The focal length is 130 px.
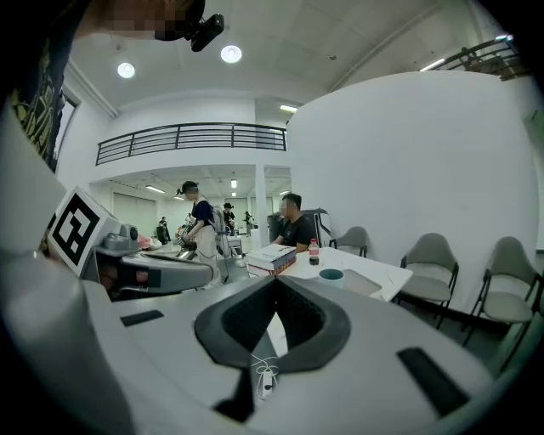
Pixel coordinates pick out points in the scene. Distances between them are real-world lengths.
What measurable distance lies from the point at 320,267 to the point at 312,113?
2.965 meters

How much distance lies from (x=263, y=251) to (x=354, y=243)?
1355 millimetres

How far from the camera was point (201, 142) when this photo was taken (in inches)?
116.06

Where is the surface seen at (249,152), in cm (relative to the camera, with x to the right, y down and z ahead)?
(-67.7, -166.4, 318.5)

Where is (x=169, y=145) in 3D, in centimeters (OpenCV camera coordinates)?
(-288.3, -189.6, 266.9)

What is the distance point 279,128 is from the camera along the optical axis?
3554 millimetres

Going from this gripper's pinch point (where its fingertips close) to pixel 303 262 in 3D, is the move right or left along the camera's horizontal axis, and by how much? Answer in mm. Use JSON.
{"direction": "right", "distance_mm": 189}

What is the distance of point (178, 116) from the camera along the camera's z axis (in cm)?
271.6

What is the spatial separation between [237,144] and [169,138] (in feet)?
6.529

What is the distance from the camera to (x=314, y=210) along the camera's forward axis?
1.887m

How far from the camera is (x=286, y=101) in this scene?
3.725 metres

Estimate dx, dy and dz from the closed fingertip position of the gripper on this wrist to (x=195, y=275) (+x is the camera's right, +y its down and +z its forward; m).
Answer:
(-0.078, 0.012, 0.009)

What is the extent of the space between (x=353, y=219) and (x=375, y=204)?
0.404 metres

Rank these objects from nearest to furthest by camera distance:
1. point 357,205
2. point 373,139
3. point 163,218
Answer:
point 373,139 → point 357,205 → point 163,218

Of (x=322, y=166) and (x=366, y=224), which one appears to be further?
(x=322, y=166)

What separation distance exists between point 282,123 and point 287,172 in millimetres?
2398

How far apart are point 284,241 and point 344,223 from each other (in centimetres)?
104.4

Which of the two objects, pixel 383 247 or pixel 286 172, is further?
pixel 286 172

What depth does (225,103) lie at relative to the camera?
10.406 ft

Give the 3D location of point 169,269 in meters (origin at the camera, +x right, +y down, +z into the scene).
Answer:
(-0.103, 0.054, 0.099)

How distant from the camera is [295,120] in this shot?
2.963m

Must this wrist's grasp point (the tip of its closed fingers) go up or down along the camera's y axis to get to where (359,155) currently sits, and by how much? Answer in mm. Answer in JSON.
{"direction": "up", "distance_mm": 860}

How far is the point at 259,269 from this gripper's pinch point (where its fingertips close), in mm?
590

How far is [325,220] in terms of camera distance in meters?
1.893

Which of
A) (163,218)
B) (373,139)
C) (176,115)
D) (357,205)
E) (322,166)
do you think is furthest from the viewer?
(163,218)

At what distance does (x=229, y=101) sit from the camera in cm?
321.4

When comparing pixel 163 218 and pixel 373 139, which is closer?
pixel 373 139
